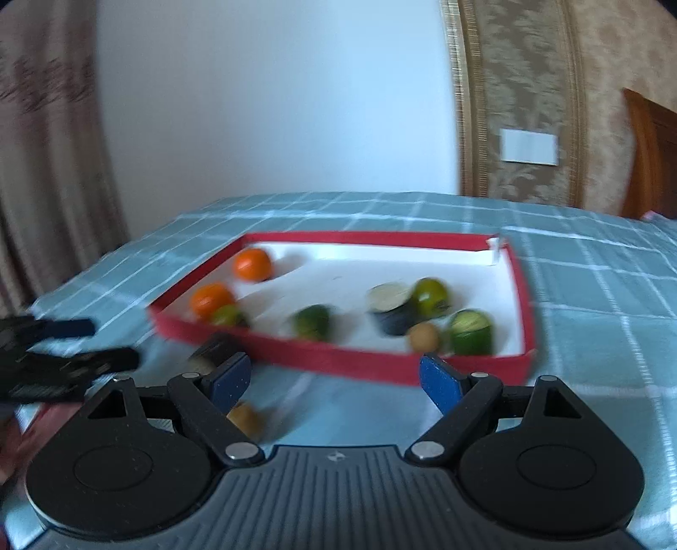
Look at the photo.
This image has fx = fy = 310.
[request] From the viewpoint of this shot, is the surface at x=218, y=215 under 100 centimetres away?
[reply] yes
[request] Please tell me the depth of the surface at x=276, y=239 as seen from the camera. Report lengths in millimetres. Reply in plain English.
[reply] The surface at x=276, y=239 appears at a camera distance of 391 millimetres.
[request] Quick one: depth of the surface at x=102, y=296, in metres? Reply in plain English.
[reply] From the viewpoint of this photo, the surface at x=102, y=296 is 0.365 metres away.
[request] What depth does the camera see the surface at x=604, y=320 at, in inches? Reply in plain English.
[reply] Seen from the camera, the surface at x=604, y=320 lies at a depth of 8.4 inches.
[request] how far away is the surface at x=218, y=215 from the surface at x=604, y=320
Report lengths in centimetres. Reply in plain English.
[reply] The estimated distance from the surface at x=218, y=215 to the surface at x=604, y=320 is 68.2 centimetres.
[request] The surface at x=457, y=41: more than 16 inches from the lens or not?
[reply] yes
